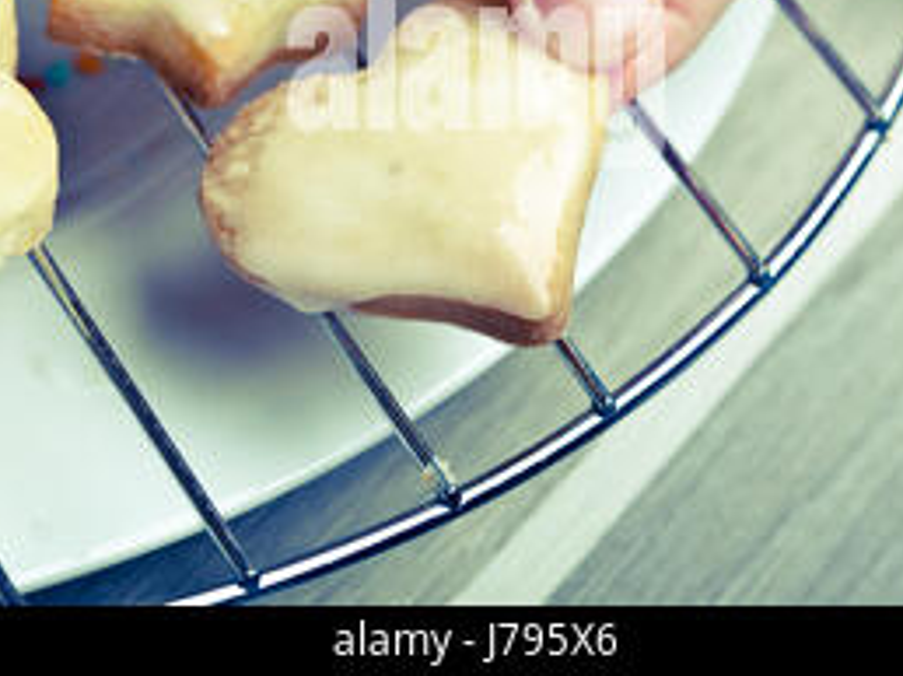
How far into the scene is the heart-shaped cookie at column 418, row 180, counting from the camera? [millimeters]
about 342 mm
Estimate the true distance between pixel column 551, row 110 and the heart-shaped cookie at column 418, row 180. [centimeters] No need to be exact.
about 2 cm
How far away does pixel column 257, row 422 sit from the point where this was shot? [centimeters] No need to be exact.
about 35 cm
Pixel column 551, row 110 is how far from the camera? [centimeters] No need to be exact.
about 35 cm
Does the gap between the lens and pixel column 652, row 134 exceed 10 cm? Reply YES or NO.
YES
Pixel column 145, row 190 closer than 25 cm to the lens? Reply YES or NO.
NO
